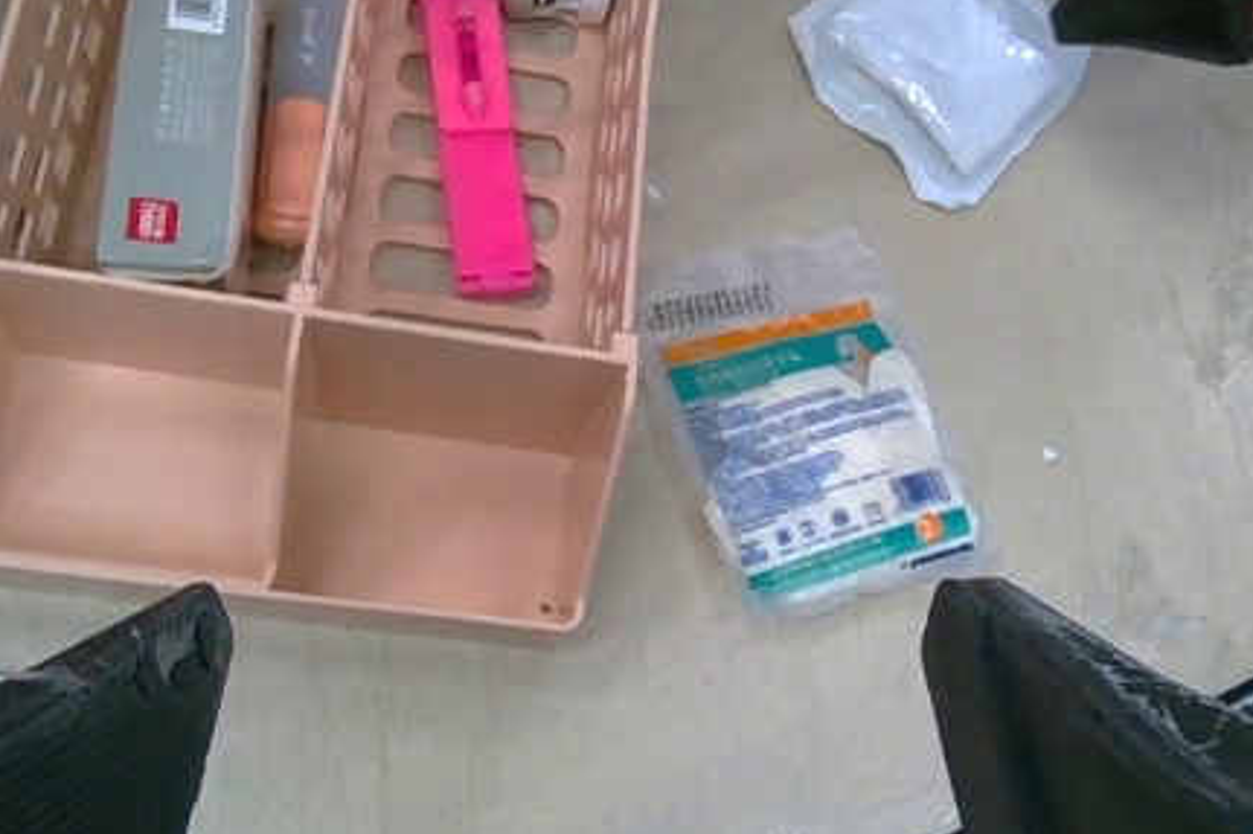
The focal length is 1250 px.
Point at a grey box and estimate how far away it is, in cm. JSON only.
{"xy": [190, 42], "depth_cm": 34.3}
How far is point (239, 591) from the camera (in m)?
0.319
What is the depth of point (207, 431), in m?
0.344
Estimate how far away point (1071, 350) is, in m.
0.451
